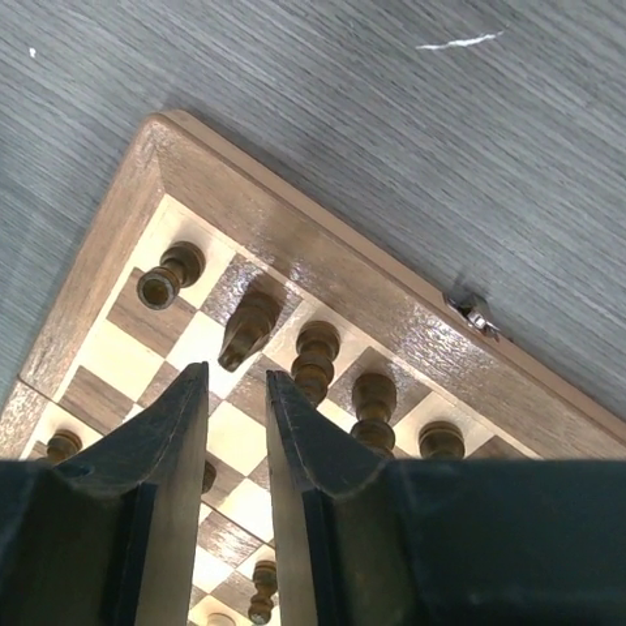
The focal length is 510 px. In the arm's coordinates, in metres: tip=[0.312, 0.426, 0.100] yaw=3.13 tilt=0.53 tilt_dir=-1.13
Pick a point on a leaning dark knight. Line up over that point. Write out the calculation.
Leaning dark knight: at (251, 325)
Spot straight below the gripper: (253, 341)
Error right in the picture: about -0.002 m
Error up in the picture: about 0.004 m
Picture right, in the arm's axes = (cos(yaw), sin(yaw)) = (cos(3.13), sin(3.13)) = (-1.000, 0.012)
Picture up, in the arm's axes = (-sin(yaw), cos(yaw)) = (-0.012, -1.000)
Move = error right * picture right + error up * picture up = -0.002 * (-1.000, 0.012) + 0.004 * (-0.012, -1.000) = (0.002, -0.004) m
Goal = tip + move = (0.312, 0.426) + (0.002, -0.004) = (0.314, 0.422) m
Length of the move = sqrt(0.002^2 + (-0.004)^2) = 0.004 m
Lined up before moving (within 0.02 m)? 0.004 < 0.02, so yes
